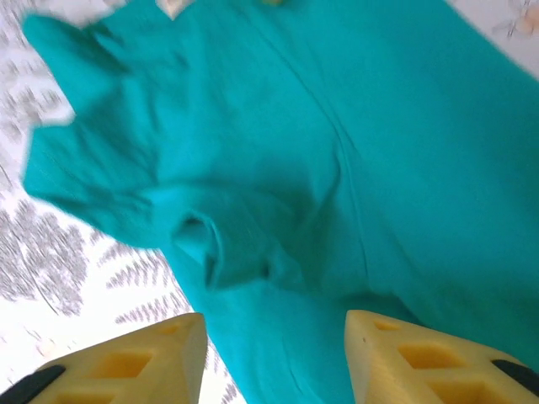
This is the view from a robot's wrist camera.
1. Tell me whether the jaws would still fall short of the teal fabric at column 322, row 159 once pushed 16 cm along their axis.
No.
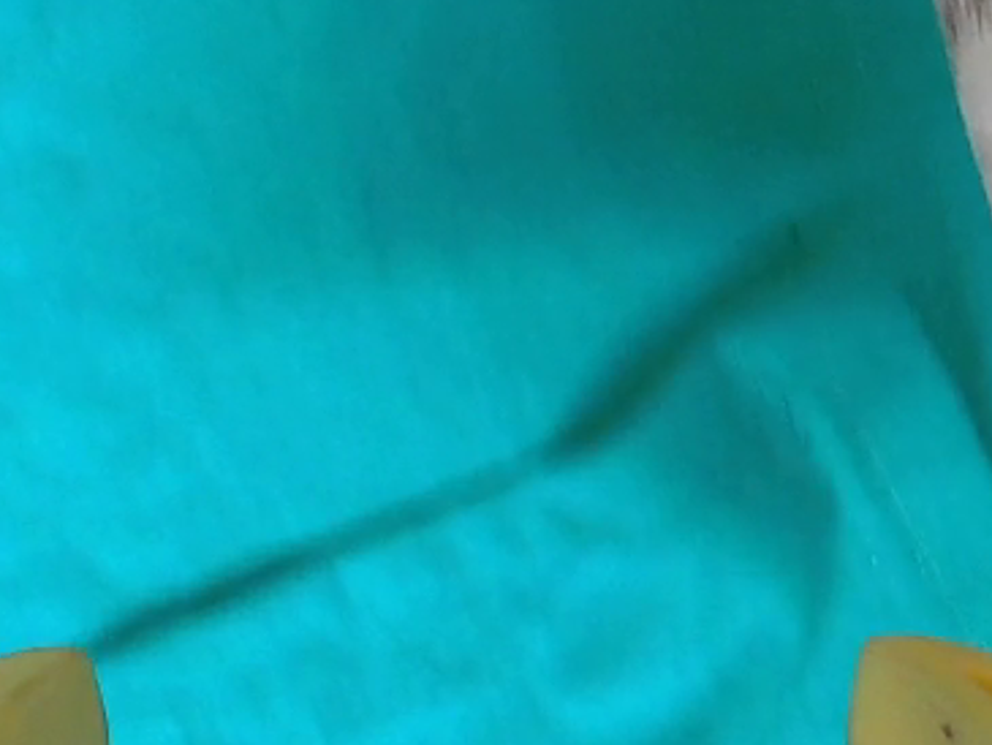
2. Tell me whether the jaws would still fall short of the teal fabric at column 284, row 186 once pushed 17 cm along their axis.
No.
